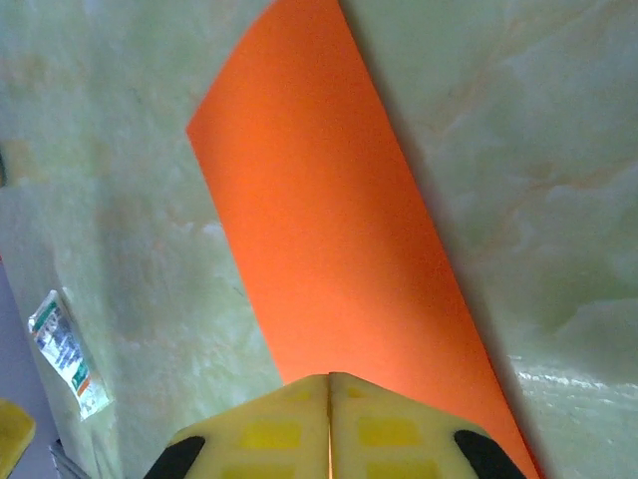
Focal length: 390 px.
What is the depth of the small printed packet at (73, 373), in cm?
39.6
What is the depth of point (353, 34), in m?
0.11
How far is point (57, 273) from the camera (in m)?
0.37
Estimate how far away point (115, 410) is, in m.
0.35
